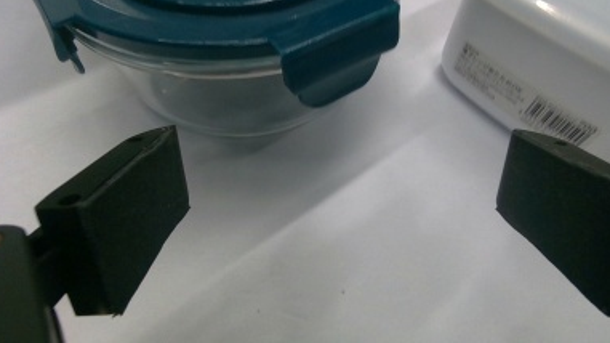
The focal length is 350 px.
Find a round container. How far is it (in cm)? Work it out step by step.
Location: (220, 31)
Edges: (55, 47), (394, 47)
Size in pixels = 394 − 55 = 339 px
Actual size ≈ 11.4 cm
Depth = focal length × actual size / size in pixels = 350 × 11.4 / 339 = 11.8 cm
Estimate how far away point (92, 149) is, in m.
0.16
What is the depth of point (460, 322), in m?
0.12
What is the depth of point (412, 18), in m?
0.23
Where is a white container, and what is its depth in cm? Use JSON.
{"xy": [572, 31], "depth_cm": 13.4}
